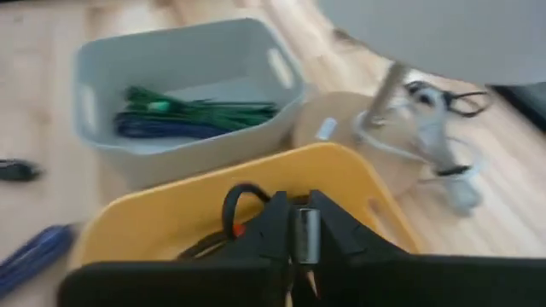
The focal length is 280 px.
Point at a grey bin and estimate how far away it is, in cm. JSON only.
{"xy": [223, 60], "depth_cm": 34.8}
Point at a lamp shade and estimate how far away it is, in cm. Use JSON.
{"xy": [473, 41], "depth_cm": 12.0}
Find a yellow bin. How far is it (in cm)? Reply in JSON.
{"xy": [156, 221], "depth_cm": 20.8}
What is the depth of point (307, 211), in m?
0.093
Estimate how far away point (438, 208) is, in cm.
28.5
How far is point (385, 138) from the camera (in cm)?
28.8
